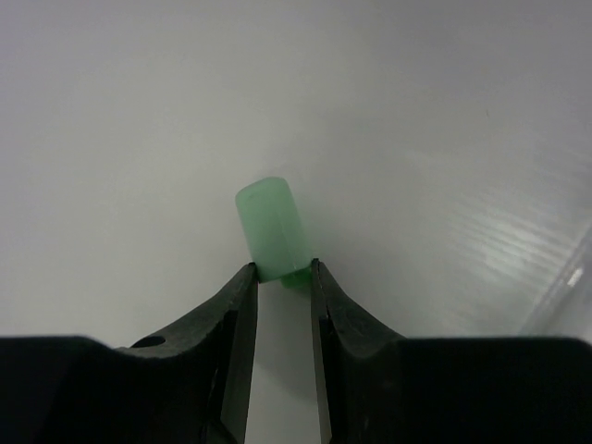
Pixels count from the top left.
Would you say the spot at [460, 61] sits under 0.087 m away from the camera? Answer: nope
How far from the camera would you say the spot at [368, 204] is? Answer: approx. 0.147 m
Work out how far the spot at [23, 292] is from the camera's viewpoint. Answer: approx. 0.197 m
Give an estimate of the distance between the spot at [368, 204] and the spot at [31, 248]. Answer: approx. 0.184 m
